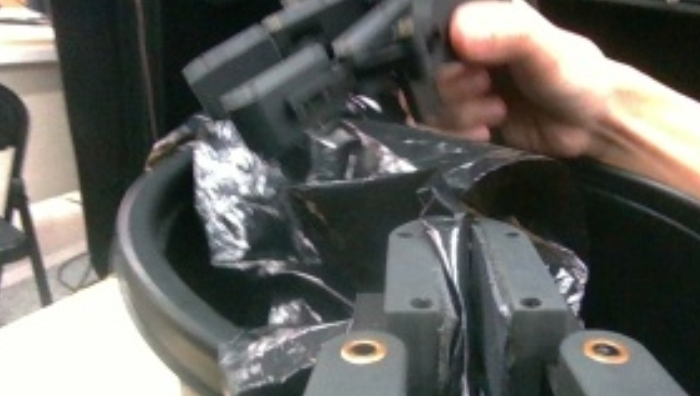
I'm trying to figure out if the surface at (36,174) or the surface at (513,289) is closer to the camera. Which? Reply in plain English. The nearer one is the surface at (513,289).
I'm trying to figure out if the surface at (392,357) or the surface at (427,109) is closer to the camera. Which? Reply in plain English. The nearer one is the surface at (392,357).
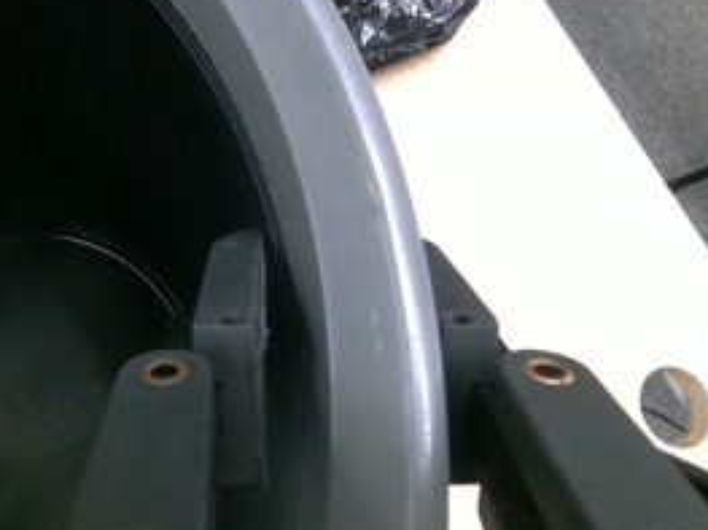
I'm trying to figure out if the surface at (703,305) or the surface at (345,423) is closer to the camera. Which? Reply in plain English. The nearer one is the surface at (345,423).
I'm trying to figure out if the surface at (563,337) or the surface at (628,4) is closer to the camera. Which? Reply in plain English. The nearer one is the surface at (563,337).
